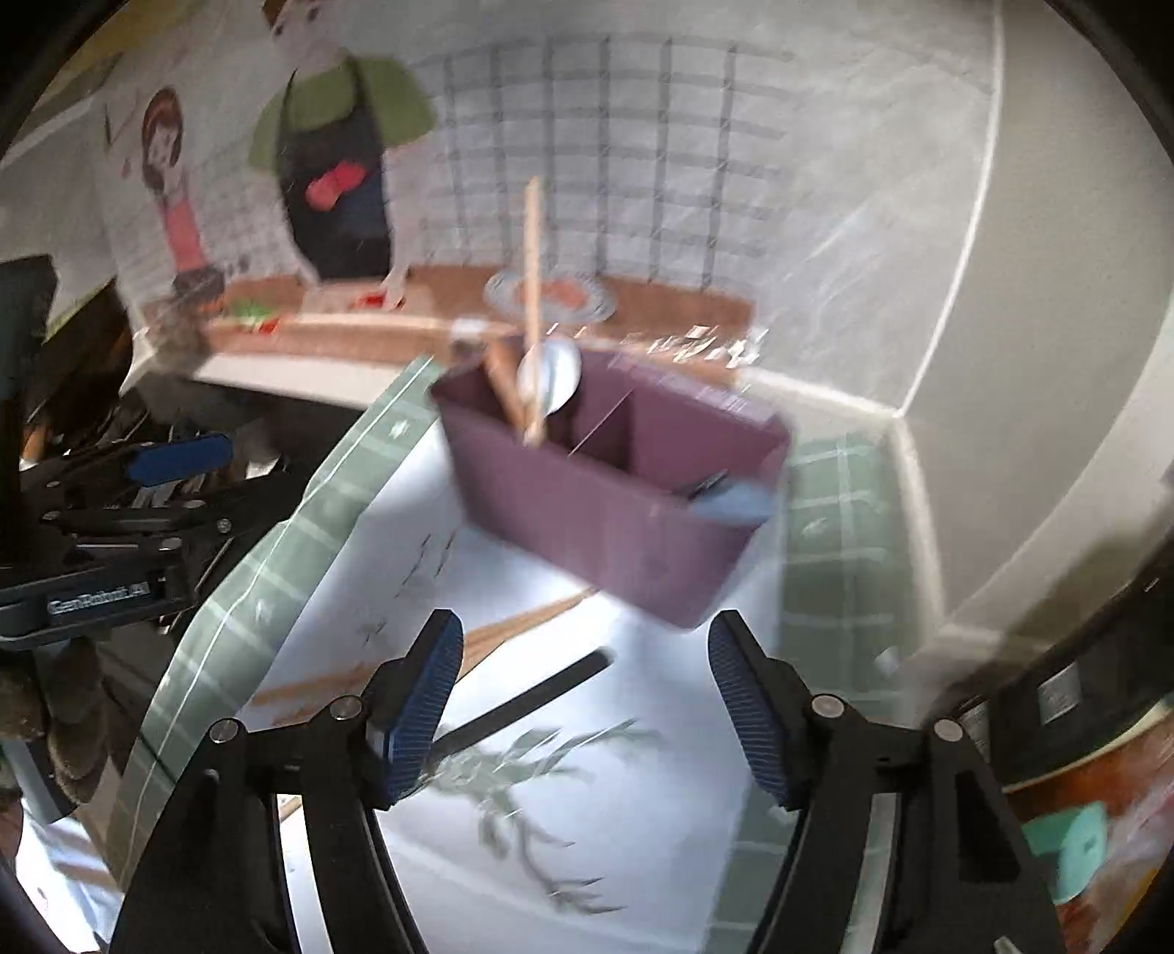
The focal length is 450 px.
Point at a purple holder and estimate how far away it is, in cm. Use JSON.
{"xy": [588, 501], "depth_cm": 21.7}
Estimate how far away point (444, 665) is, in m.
0.10
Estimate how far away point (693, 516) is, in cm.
18.5
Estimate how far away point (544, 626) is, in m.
0.26
